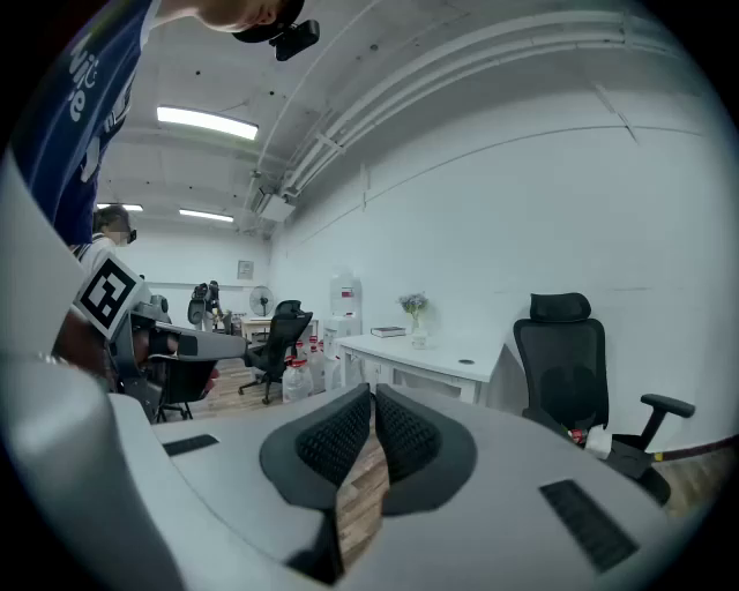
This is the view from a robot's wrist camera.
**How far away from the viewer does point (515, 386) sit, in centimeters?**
About 85.0 centimeters

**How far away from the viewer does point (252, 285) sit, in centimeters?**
About 558.7 centimeters

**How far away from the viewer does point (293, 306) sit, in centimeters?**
About 178.6 centimeters

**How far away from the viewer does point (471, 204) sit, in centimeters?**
About 109.7 centimeters

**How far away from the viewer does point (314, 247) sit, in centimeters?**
About 303.0 centimeters

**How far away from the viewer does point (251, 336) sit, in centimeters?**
About 216.7 centimeters

